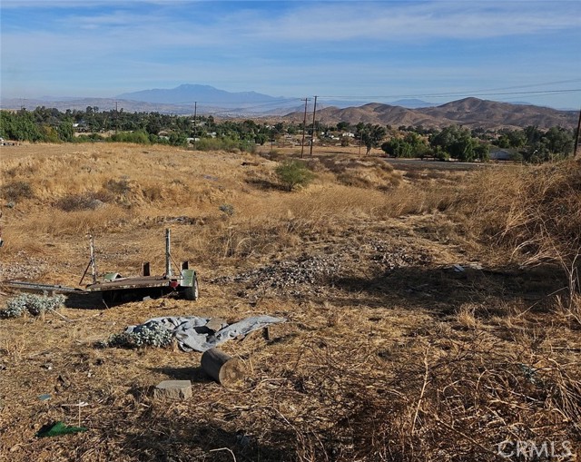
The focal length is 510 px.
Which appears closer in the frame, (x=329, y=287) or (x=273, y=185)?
(x=329, y=287)

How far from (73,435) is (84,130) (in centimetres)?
7969

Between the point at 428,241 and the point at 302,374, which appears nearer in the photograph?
the point at 302,374

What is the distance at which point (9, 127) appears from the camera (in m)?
42.8

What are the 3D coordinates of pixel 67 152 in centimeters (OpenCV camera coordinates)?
(-1296, -459, 2967)

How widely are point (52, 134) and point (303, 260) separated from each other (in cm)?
4706

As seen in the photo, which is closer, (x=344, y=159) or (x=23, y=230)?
(x=23, y=230)

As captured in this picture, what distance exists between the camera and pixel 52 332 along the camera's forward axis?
6090 mm

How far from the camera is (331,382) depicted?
431 centimetres

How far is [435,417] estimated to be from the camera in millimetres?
2734

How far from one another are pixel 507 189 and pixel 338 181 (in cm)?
2020

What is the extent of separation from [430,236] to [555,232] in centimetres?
233

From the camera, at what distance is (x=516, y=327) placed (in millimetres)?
5773

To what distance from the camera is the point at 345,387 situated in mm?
4074

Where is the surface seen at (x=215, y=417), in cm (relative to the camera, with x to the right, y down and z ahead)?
(-58, 143, 392)

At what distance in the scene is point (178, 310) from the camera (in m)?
7.00

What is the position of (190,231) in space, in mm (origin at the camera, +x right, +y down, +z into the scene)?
(-2712, 0, 13797)

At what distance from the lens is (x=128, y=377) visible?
4.73m

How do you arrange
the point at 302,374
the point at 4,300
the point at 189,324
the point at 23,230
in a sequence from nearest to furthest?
1. the point at 302,374
2. the point at 189,324
3. the point at 4,300
4. the point at 23,230

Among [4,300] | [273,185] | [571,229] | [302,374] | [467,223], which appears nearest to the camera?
[302,374]

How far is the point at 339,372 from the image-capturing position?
14.9ft

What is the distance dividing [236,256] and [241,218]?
183 inches

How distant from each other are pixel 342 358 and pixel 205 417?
62.5 inches
